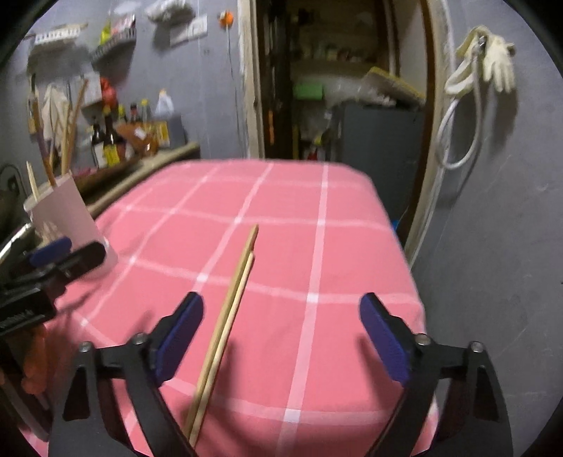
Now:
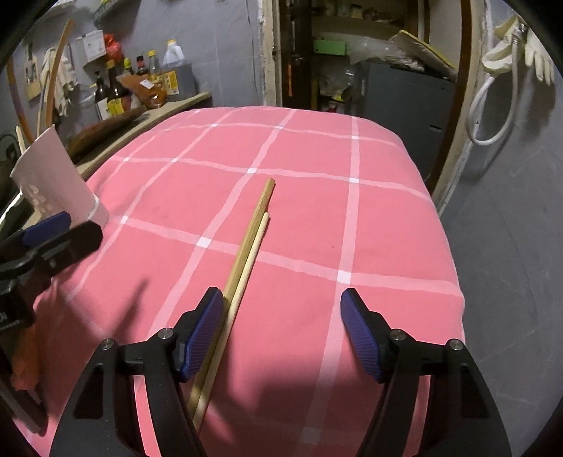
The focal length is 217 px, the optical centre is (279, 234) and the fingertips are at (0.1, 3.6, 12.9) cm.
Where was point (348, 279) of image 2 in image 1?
[316, 299]
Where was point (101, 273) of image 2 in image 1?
[114, 302]
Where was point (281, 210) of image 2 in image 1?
[263, 250]
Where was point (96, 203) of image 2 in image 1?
[106, 243]
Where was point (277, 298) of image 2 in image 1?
[261, 317]
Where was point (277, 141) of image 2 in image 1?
[258, 192]
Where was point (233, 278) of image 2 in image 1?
[226, 305]
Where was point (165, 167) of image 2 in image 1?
[164, 217]
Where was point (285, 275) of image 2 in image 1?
[266, 299]
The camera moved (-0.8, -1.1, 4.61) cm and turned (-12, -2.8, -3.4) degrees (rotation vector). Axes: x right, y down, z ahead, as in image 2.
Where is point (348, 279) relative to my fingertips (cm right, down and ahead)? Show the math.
Same point in image 1: (316, 299)
Lens distortion: too large to triangulate
Estimated depth ≈ 13.8 cm
Right of the camera ≈ 4.6 cm
Down from the camera ≈ 3.0 cm
From the fingertips = (right, down, depth) - fingertips = (4.6, 3.0, 13.8) - (0.1, 3.6, 12.9) = (4.5, -0.6, 0.9) cm
Between the fingers? maybe
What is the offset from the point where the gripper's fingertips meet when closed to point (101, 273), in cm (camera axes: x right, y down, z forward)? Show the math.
Same point in image 1: (114, 302)
Lens distortion: noticeable, but triangulation still works here
Corrected for the turn = (114, 302) rotated by (12, 2.8, 3.4) degrees = (134, 244)
Disparity in x = 134 - 101 = 33 px
Pixels from centre = 134 - 279 = -145 px
Depth = (focal length · move right - pixels from centre · move ahead) / disparity = (217 · (-0.8) - (-145) · 4.61) / 33 = (-173.6 - (-668.45)) / 33 = 494.85 / 33 = 15.0 cm
Right of the camera ≈ -16.7 cm
Down from the camera ≈ 3.6 cm
From the fingertips = (right, down, depth) - fingertips = (-16.7, 3.6, 15.0) - (0.1, 3.6, 12.9) = (-16.8, 0.0, 2.1) cm
Between the fingers? no
